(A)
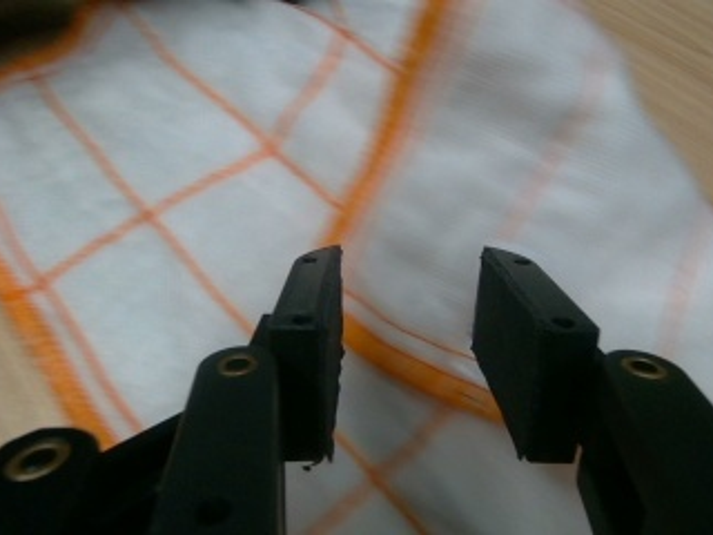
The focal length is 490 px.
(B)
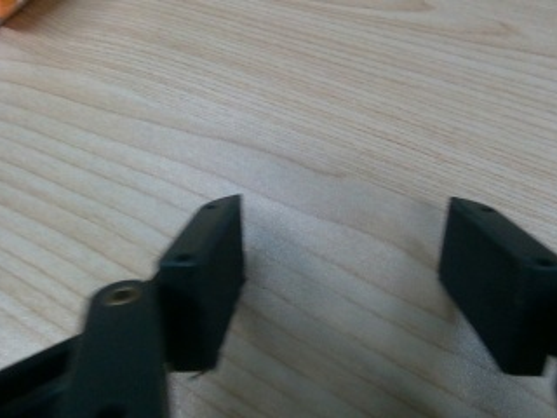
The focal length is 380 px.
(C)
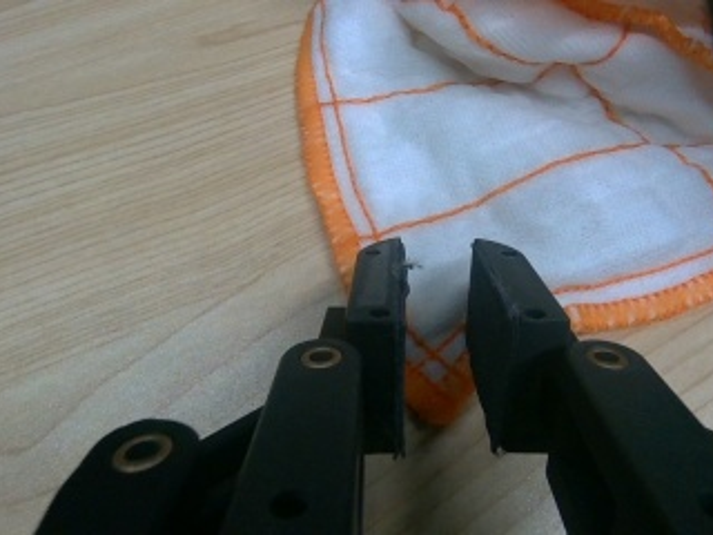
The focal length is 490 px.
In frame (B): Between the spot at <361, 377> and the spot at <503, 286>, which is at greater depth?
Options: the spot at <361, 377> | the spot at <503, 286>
the spot at <361, 377>
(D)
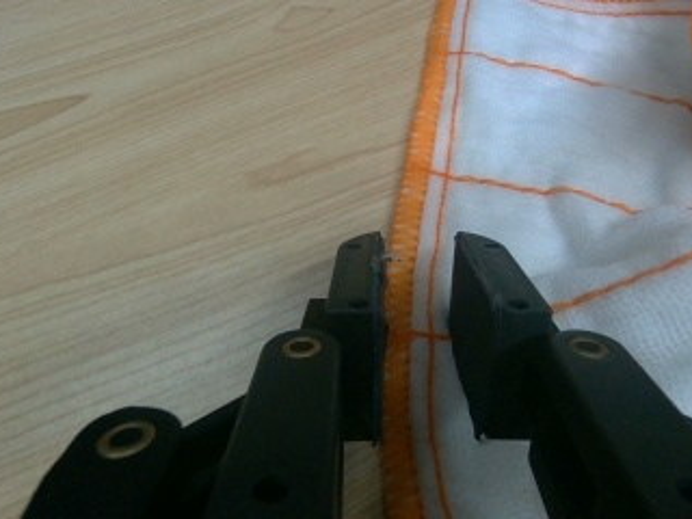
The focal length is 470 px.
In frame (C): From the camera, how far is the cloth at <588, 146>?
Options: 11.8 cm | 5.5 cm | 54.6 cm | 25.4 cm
11.8 cm
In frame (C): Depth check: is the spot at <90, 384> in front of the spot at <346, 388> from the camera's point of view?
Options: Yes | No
No
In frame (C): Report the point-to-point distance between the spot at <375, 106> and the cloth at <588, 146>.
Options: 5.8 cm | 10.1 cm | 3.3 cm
5.8 cm
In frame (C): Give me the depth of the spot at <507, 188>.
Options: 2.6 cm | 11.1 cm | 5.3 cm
11.1 cm
